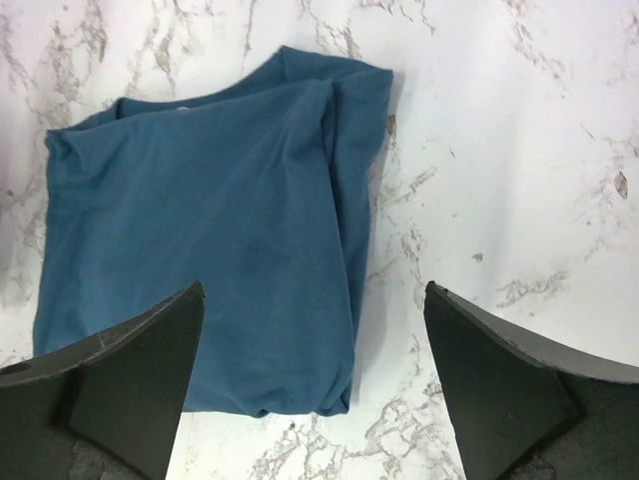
The distance between the camera and point (196,42) comes out to 11 inches.
From the viewpoint of this photo, point (218,151) is 10 inches away.
Of point (34,386) and point (368,28), the one in front from the camera's view is point (34,386).
The distance of point (426,204) from point (196,42) is about 8 inches.
A straight line from point (125,187) to point (218,151) would be 3 inches long.
Comparing point (426,204) and point (125,187), the smaller distance from the camera belongs to point (426,204).
The z-distance from the camera to point (272,59) is 10 inches.
